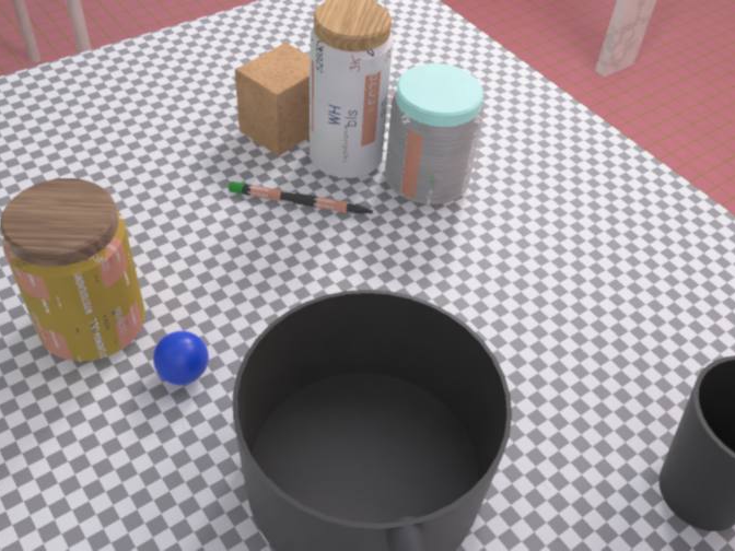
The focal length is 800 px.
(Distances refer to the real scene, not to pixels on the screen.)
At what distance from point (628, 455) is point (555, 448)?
0.176 ft

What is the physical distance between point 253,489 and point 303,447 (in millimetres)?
86

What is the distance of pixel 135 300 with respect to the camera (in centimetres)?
59.8

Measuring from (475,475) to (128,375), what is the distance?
265 millimetres

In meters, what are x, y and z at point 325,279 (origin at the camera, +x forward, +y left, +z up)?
(0.675, 0.035, -0.003)

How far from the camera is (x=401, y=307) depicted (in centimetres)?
55.0

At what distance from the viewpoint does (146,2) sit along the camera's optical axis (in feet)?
7.61

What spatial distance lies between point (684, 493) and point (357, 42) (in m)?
0.42

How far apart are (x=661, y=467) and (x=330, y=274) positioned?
0.30 meters

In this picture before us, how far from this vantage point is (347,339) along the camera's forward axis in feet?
1.89

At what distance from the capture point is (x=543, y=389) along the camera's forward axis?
2.010 ft

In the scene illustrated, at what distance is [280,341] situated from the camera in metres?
0.54

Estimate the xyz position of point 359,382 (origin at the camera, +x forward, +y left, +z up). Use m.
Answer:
(0.603, 0.006, -0.080)

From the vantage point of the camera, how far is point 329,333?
56.7 cm

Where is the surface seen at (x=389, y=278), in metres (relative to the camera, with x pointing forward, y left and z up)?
(0.680, -0.019, -0.002)

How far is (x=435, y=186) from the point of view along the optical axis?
2.356 feet

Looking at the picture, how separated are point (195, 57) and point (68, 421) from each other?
0.46m

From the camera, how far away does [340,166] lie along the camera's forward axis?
2.435ft
